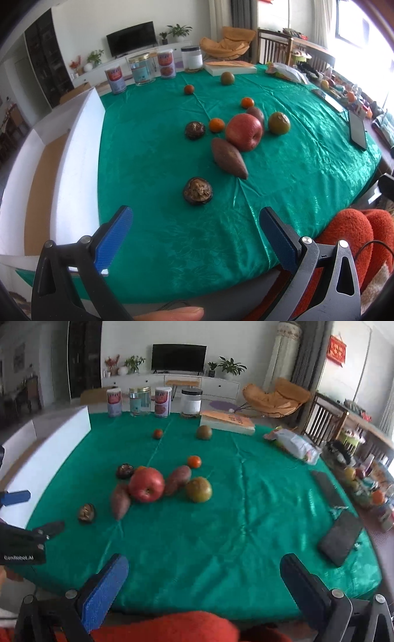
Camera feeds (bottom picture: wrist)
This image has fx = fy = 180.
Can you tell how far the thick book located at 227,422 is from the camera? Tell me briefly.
About 653 millimeters from the camera.

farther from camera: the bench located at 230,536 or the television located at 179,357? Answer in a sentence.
That would be the television.

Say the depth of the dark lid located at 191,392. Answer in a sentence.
It's 646 millimeters away.

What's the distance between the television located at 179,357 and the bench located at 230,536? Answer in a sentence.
It's about 3093 millimeters.

